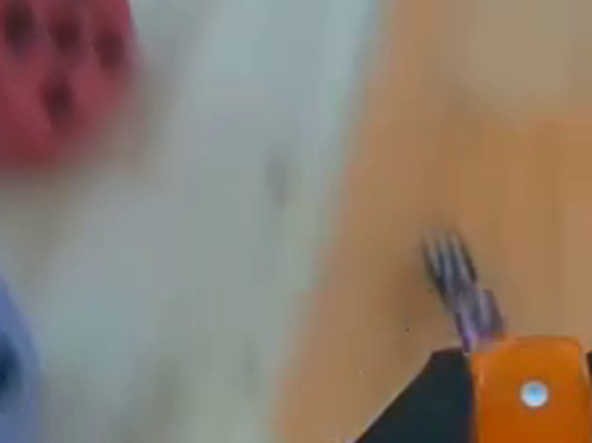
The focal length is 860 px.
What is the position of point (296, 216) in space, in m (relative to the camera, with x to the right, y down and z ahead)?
(0.001, -0.002, 0.307)

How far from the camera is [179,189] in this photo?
0.33 meters

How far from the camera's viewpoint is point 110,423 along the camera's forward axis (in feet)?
0.90

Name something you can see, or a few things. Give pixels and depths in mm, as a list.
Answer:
- tiny orange die [529, 404]: 94 mm

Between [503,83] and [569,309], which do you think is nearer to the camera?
[569,309]

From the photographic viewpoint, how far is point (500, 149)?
303 millimetres

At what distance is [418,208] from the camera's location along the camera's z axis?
11.59 inches

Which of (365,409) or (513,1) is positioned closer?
(365,409)

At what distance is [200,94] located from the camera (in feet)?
1.18

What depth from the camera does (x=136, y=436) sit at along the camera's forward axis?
0.27 meters

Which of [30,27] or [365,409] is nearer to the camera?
[365,409]

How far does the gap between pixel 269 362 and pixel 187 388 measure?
26mm

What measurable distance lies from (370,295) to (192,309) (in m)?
0.06

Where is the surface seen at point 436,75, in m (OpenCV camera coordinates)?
(0.055, -0.057, 0.334)

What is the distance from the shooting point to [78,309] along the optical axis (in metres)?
0.30

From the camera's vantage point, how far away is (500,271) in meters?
0.27

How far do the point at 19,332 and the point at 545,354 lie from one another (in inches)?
8.07

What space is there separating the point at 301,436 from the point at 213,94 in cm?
15.8
